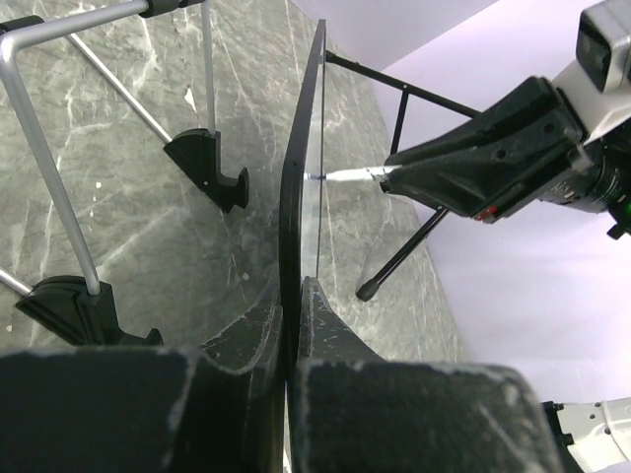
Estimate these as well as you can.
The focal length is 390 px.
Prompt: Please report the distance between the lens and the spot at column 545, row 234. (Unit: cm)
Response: approximately 74.8 cm

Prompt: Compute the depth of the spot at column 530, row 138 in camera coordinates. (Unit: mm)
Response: approximately 261 mm

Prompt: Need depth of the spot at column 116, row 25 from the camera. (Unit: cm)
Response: approximately 29.0 cm

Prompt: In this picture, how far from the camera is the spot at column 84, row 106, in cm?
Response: approximately 24.2 cm

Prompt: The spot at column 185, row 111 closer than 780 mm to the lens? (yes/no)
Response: yes

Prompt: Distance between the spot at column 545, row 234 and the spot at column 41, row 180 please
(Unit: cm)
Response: approximately 80.8 cm

